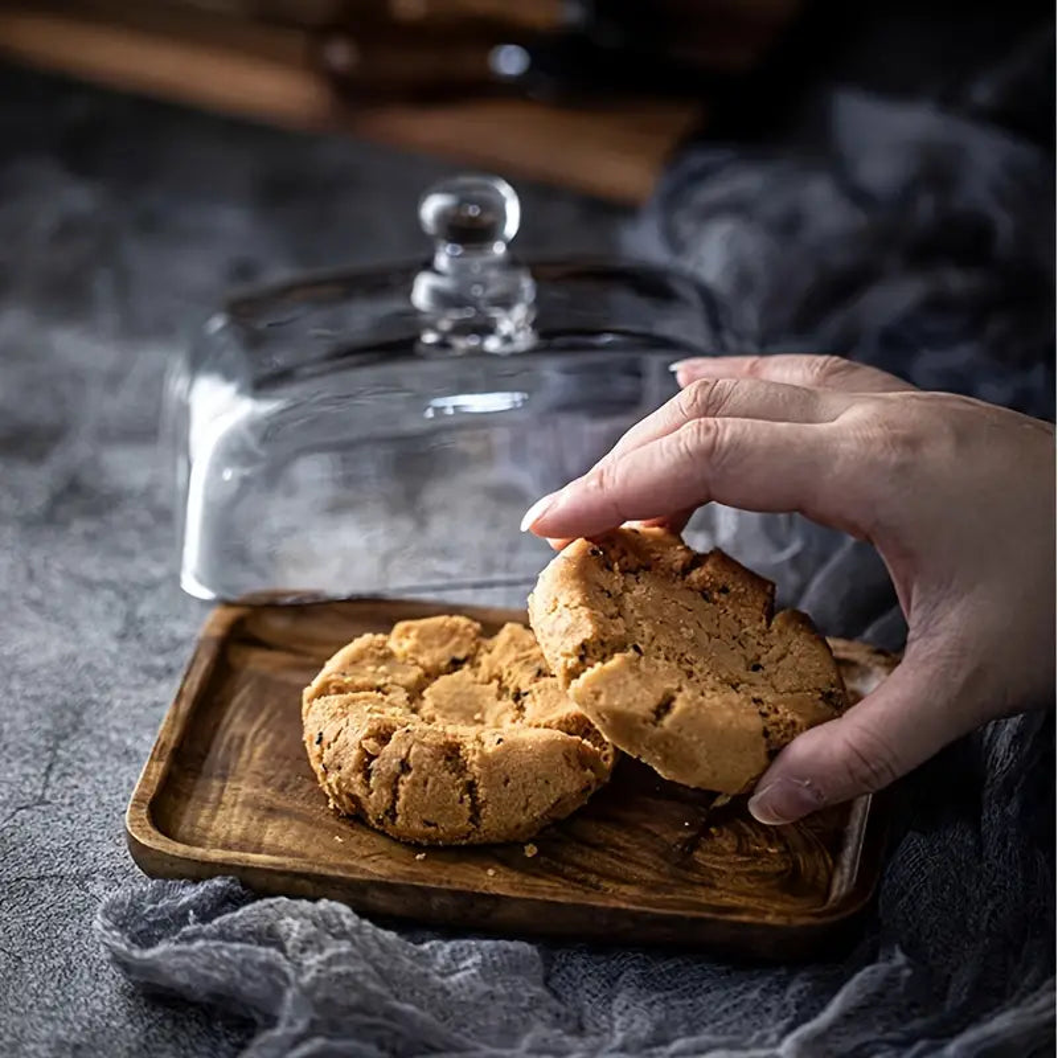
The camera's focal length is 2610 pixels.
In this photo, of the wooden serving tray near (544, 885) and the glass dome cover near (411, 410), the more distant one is the glass dome cover.
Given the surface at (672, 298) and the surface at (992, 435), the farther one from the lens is the surface at (672, 298).
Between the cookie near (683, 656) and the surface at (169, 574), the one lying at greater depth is the surface at (169, 574).
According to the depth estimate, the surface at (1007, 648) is 63.9 centimeters from the camera.
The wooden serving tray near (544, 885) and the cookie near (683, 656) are 6.8 centimeters apart.
